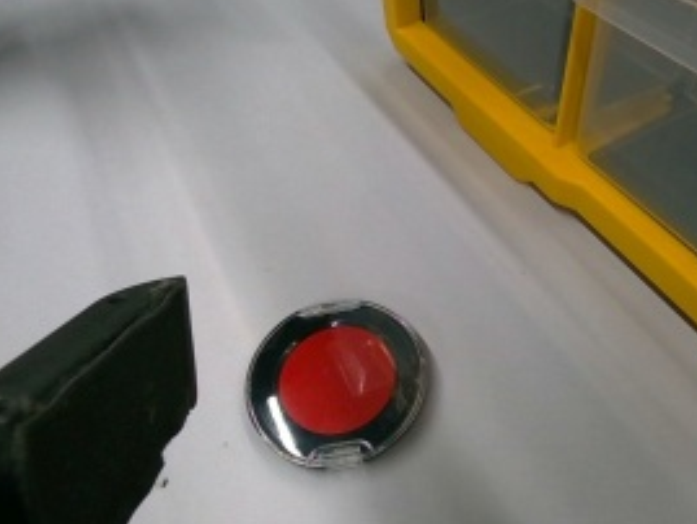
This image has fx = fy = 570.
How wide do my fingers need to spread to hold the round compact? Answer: 6.2cm
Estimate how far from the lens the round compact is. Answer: 19.3cm
